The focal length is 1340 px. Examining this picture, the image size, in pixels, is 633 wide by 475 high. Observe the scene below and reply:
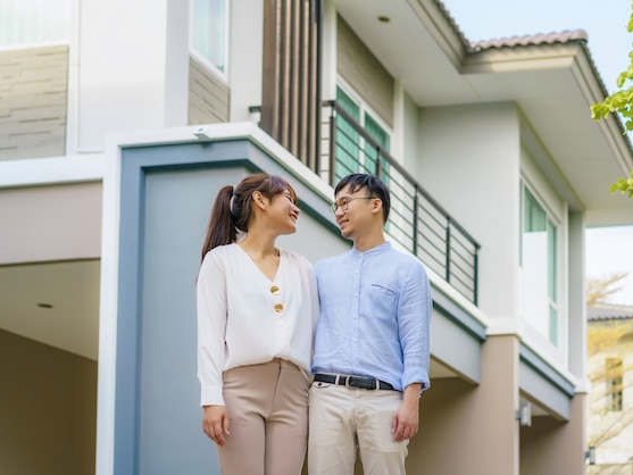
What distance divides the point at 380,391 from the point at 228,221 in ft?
3.03

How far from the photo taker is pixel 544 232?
56.4 feet

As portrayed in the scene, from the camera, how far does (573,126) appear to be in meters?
15.2

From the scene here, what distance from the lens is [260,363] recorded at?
197 inches

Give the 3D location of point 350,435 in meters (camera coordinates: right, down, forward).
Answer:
(0.13, 0.75, 5.08)

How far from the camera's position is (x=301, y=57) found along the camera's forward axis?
9954 millimetres

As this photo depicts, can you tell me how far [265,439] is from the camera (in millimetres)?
5006

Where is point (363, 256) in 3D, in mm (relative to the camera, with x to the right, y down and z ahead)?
(186, 75, 5362)

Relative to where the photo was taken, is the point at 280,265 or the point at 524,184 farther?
the point at 524,184

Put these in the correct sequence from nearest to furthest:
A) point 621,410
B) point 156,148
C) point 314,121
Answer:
point 156,148 → point 314,121 → point 621,410

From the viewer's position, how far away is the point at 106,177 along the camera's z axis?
820 centimetres

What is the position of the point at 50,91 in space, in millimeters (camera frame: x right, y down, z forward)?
(-1777, -976, 8976)

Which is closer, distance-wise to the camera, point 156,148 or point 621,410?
point 156,148

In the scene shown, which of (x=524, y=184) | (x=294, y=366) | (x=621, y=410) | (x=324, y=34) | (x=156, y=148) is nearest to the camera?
(x=294, y=366)

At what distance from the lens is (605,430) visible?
26.0m

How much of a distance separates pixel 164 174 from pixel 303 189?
3.51 feet

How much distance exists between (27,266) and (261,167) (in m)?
1.78

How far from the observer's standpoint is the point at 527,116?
1503 centimetres

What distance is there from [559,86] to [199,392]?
765 cm

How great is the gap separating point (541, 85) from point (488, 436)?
147 inches

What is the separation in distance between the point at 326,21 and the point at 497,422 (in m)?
4.35

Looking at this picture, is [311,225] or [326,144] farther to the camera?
[326,144]

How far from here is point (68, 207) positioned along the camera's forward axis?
844 cm
